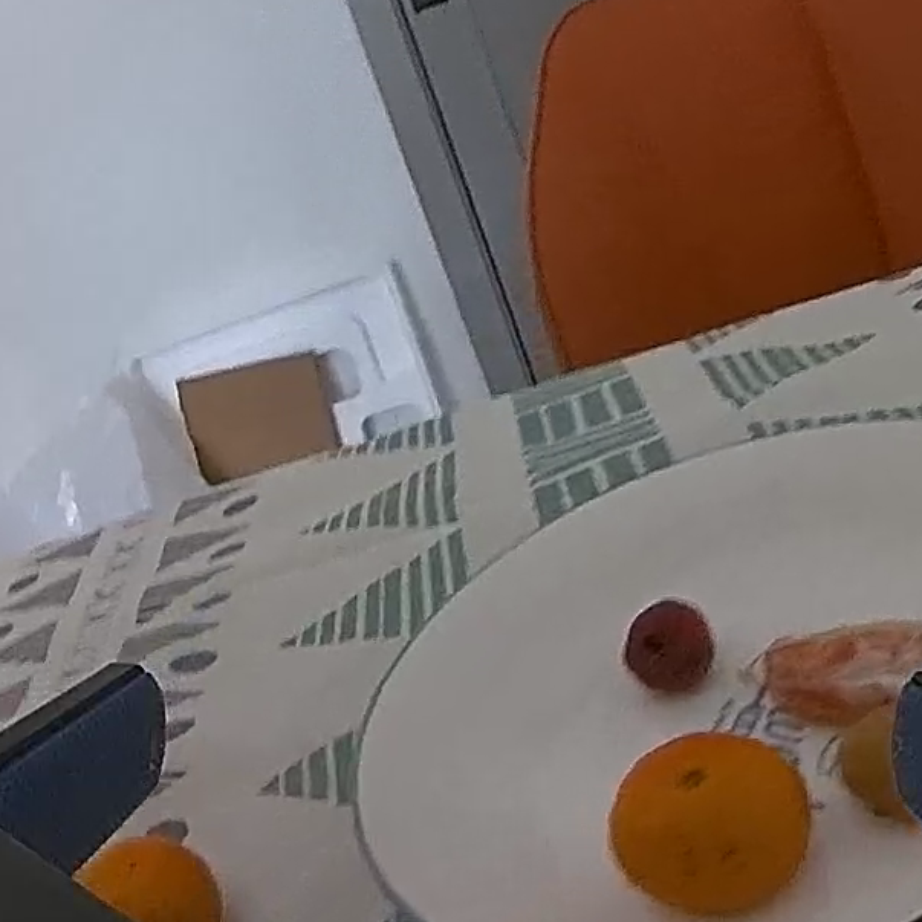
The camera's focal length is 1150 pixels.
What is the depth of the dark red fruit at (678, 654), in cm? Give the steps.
Real size ≈ 2.5 cm
Opposite edges: (638, 615), (703, 679)
Size in the image = √((703 - 638)² + (679 - 615)²) = 91 px
Depth = focal length × real size / size in the image = 1150 × 2.5 / 91 = 31.6 cm
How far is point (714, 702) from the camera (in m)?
0.291
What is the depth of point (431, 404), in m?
1.769
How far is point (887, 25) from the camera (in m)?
0.735
